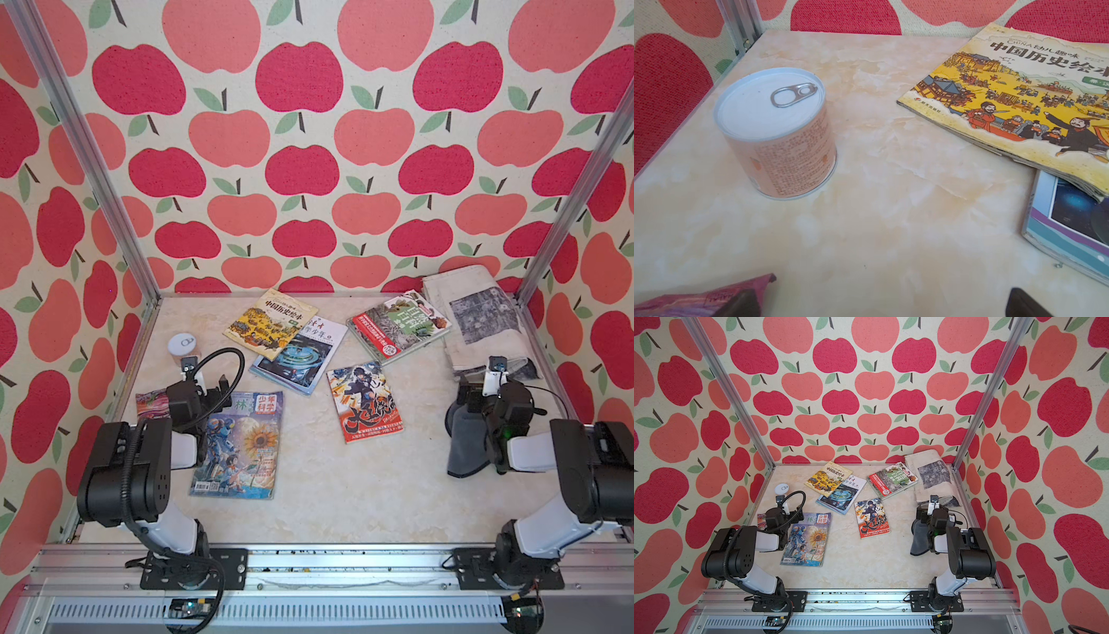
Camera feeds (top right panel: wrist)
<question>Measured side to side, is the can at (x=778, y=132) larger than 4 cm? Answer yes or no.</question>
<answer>Yes</answer>
